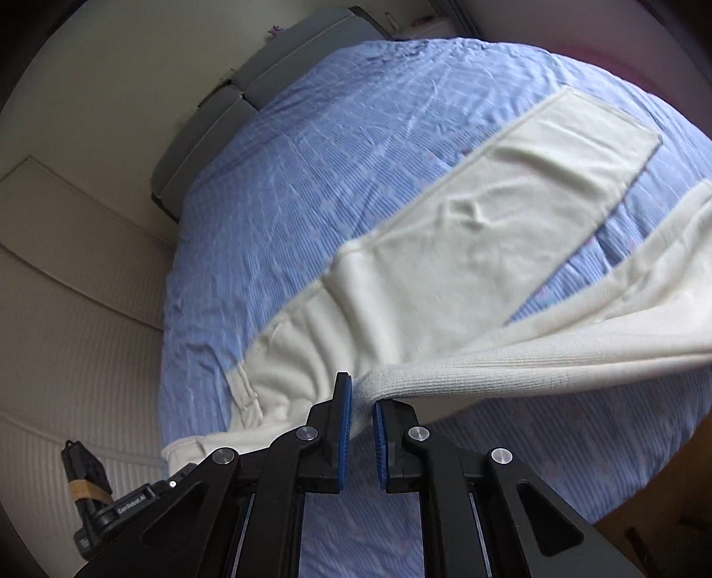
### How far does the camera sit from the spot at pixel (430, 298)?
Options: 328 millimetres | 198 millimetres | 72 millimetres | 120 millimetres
328 millimetres

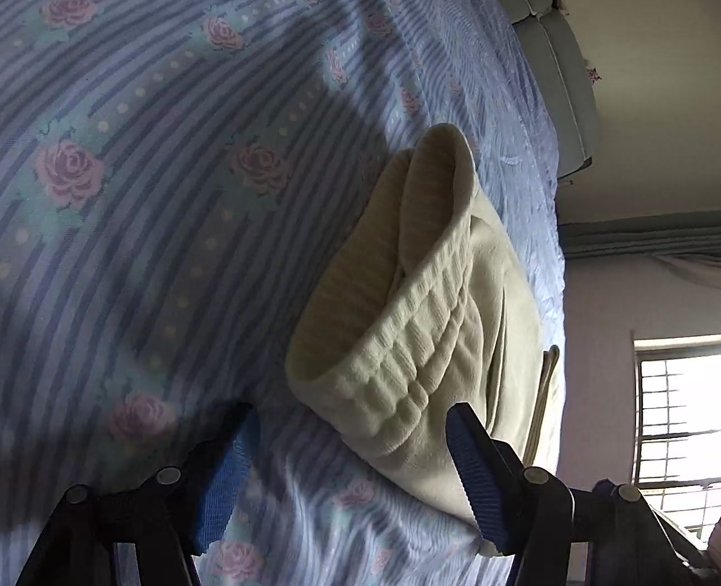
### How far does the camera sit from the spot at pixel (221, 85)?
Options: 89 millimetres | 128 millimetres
89 millimetres

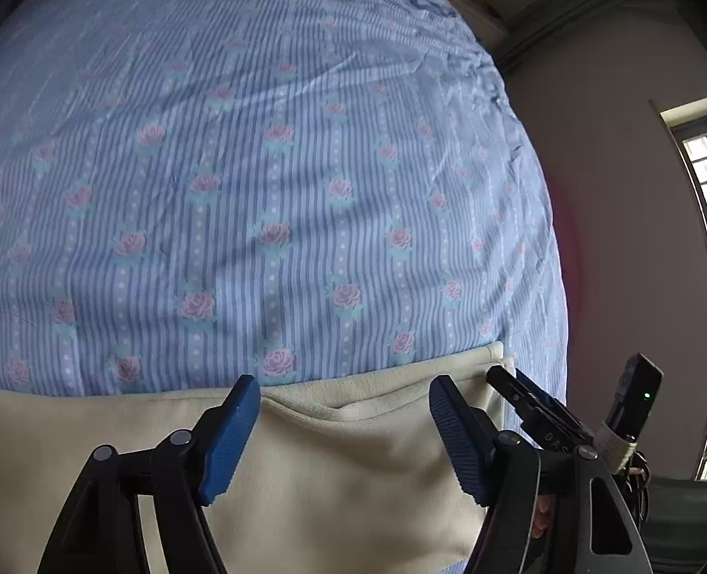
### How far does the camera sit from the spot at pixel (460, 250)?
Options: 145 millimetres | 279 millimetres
279 millimetres

